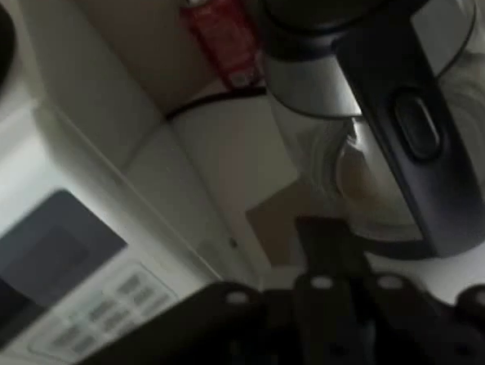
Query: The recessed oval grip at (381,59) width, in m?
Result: Maybe 0.037 m.
